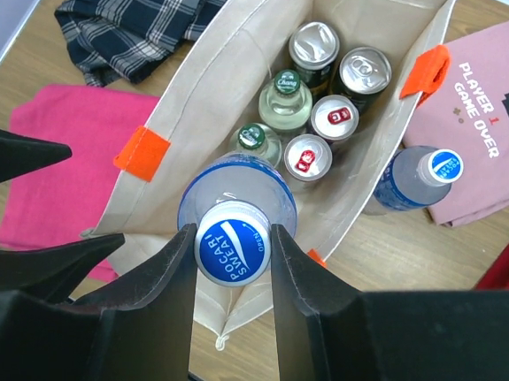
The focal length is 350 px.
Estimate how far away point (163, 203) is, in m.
0.33
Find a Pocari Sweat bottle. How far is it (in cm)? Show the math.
Location: (418, 178)
Edges: (407, 148), (416, 207)
Size in pixels = √((416 − 407)² + (207 − 148)²) = 60 px
Actual size ≈ 5.9 cm
Depth = focal length × actual size ÷ size in pixels = 350 × 5.9 ÷ 60 = 34.4 cm
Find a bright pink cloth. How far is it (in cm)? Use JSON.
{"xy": [56, 201], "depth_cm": 50.1}
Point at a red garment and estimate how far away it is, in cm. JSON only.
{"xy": [508, 273], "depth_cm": 45.7}
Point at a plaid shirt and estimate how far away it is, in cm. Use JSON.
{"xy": [127, 20], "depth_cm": 51.6}
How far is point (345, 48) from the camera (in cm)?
38.7
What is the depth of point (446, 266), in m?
0.48
